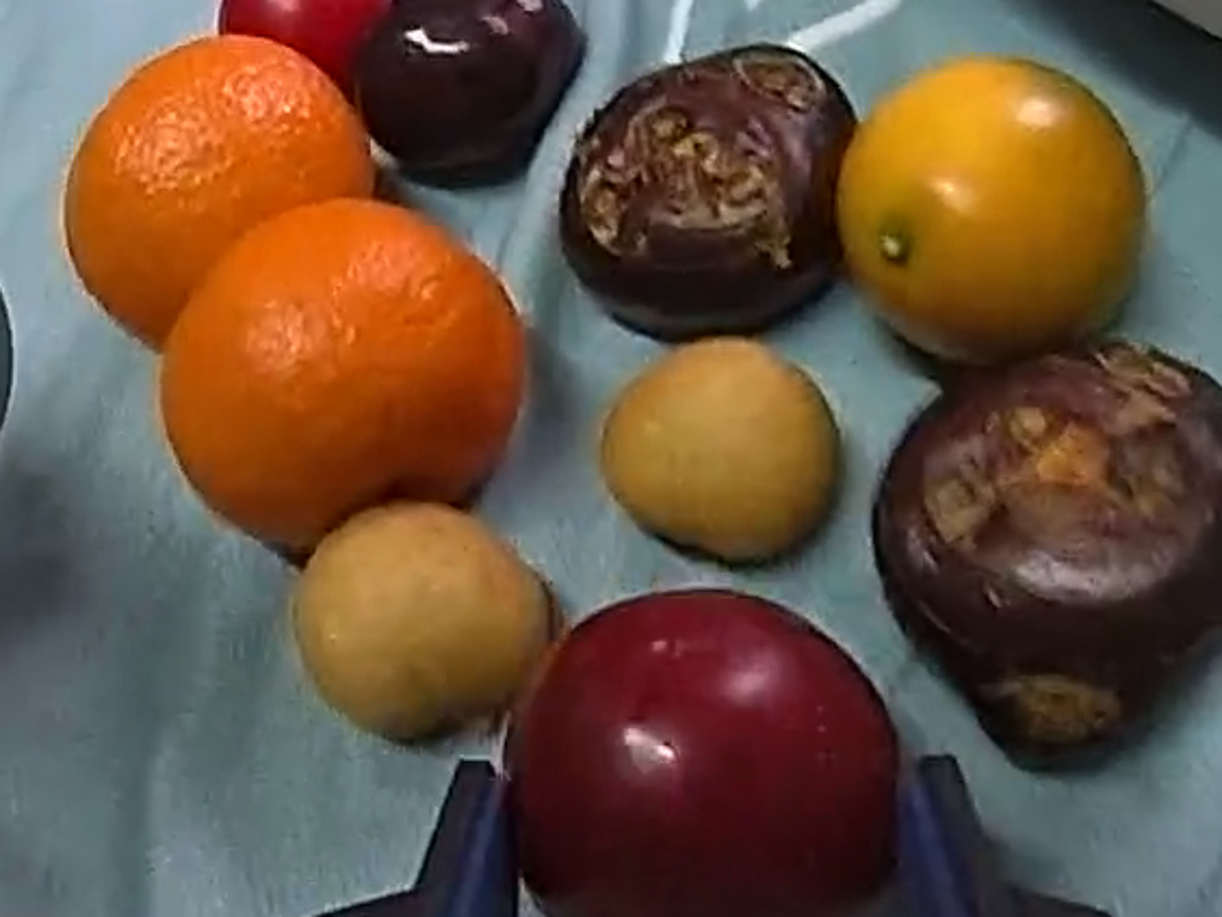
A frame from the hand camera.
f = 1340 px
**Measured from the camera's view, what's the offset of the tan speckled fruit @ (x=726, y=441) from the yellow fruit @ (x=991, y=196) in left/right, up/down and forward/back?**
left 3.0 centimeters, down 2.7 centimeters, forward 0.5 centimeters

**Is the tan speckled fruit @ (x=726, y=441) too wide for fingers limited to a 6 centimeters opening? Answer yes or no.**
no

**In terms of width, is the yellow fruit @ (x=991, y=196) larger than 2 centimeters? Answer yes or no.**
yes

